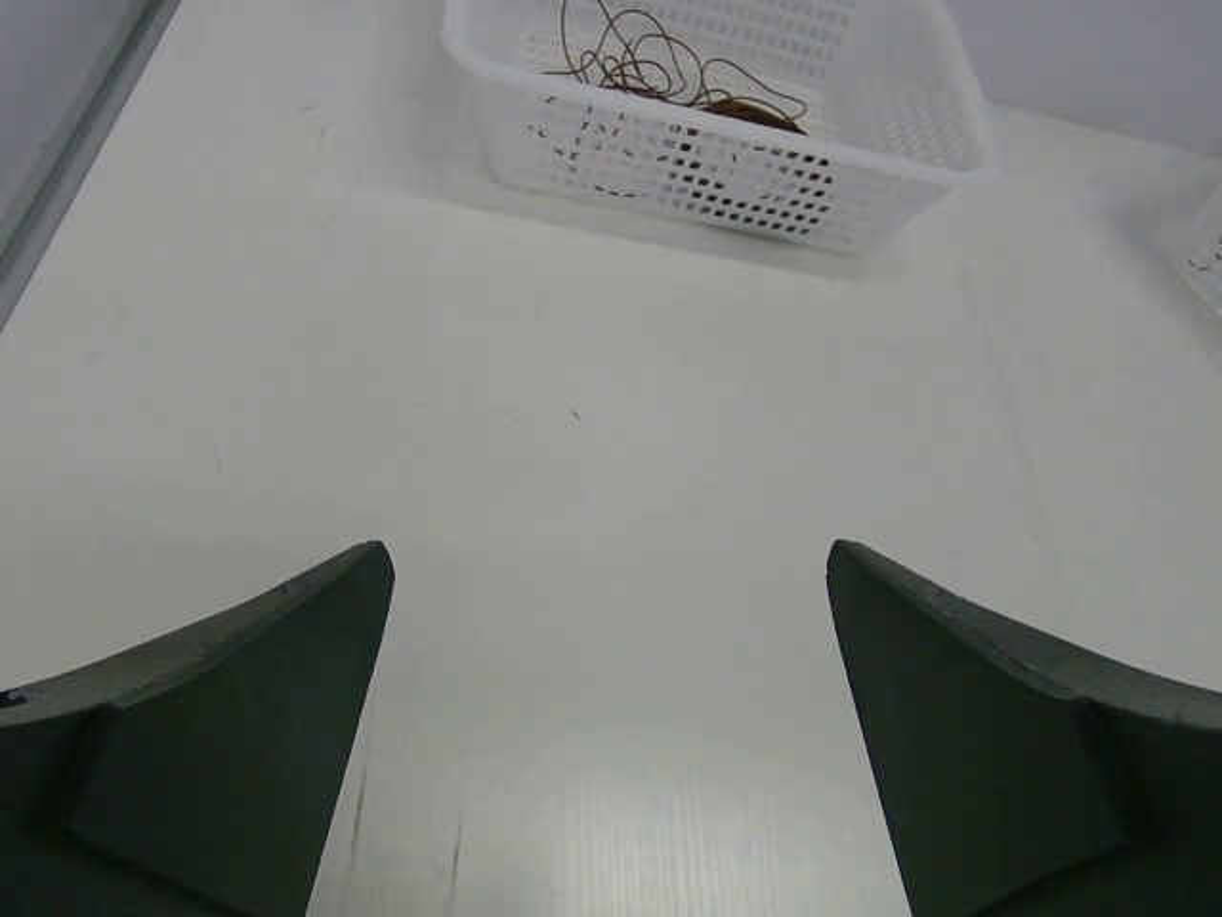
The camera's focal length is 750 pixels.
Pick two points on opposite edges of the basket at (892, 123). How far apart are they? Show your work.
Real span ≈ 32.2 cm
Opposite edges: (487, 126), (988, 126)
Span in the image = 988 - 487 = 501 px
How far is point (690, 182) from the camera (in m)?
0.480
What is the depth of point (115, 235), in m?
0.416
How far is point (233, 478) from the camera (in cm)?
36.4
